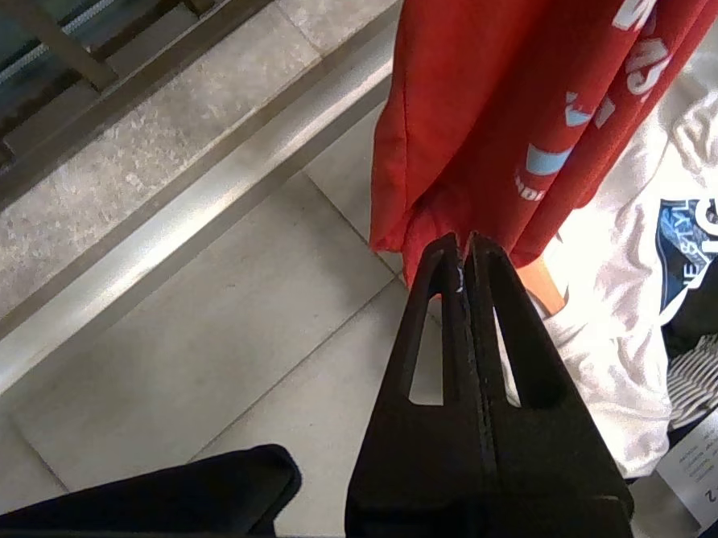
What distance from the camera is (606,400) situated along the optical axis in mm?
485

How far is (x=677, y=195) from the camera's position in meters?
0.50

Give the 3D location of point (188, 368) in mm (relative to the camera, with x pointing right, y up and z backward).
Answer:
(-260, -155, -839)

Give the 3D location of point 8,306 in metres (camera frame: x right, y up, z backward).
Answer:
(-0.366, -0.040, -0.589)

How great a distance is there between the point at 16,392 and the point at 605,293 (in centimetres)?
82.2

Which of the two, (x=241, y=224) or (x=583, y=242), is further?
(x=241, y=224)

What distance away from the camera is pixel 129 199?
589 millimetres

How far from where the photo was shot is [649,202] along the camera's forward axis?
491mm

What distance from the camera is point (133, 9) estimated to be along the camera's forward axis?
540mm

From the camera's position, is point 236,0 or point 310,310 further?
point 310,310

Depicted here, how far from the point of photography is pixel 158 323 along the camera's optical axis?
2.797 ft

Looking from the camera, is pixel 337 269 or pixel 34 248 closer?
pixel 34 248

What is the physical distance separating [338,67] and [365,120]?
0.698ft

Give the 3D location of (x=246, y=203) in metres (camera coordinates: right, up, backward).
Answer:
(-0.171, 0.102, -0.834)

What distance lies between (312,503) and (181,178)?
52.0cm

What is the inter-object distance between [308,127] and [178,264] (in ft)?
0.96

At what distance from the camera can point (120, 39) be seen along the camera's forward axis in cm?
54.6

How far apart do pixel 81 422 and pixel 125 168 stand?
1.507 feet

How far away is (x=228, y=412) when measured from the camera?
0.83 m

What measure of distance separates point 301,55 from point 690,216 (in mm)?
451

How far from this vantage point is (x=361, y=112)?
0.84 m
